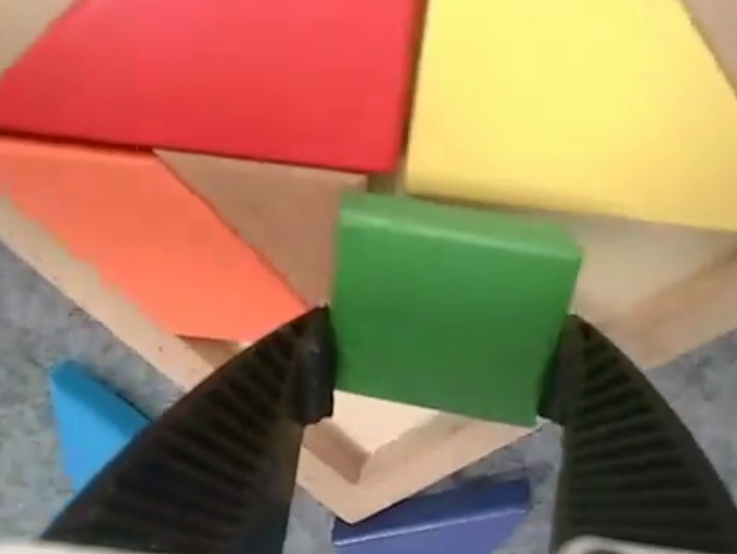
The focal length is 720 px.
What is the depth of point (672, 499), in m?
0.084
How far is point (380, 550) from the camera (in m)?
0.167
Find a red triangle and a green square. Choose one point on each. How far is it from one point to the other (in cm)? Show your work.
Red triangle: pixel (250, 16), depth ≈ 10.6 cm
Green square: pixel (454, 299), depth ≈ 11.3 cm
Gap in the image plane ≈ 5.3 cm
Depth gap = 11.3 - 10.6 = 0.7 cm
Total distance = √(gap in the image plane² + depth gap²) = √(5.3² + 0.7²) = 5.3 cm
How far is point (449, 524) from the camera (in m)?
0.162
